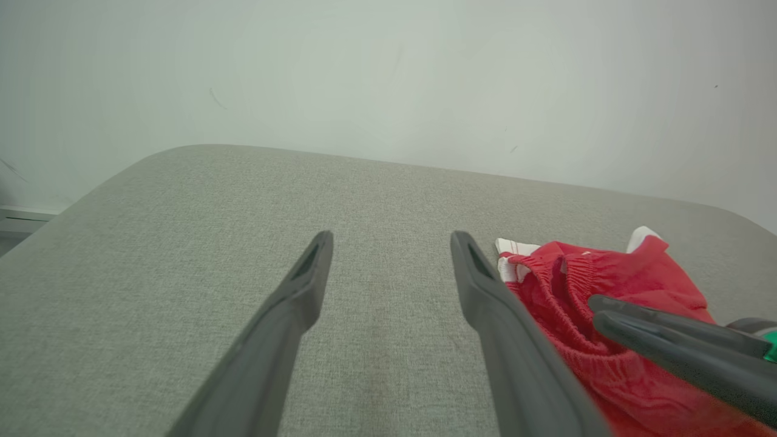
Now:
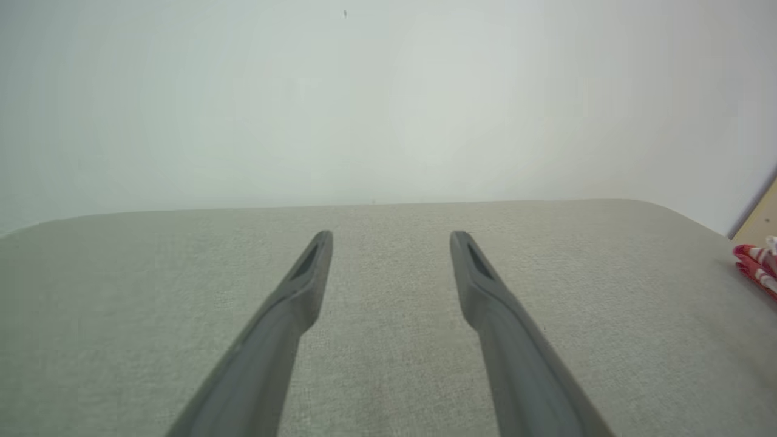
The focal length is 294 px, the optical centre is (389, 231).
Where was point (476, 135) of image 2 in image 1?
[566, 119]
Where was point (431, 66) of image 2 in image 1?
[534, 45]
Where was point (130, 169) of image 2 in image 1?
[252, 114]
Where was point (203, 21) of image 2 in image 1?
out of view
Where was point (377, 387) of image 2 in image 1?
hidden
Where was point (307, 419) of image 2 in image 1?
[431, 306]
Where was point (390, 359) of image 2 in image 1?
hidden
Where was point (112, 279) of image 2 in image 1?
[264, 191]
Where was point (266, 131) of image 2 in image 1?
[370, 93]
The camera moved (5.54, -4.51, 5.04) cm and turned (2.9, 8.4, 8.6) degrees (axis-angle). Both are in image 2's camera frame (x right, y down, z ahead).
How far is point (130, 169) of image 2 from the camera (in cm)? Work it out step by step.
In image 1: (252, 114)
Lens distortion: too large to triangulate
Depth ~ 44.7 cm
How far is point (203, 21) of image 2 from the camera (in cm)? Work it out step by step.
In image 1: out of view, so can't triangulate
Depth ~ 38.2 cm
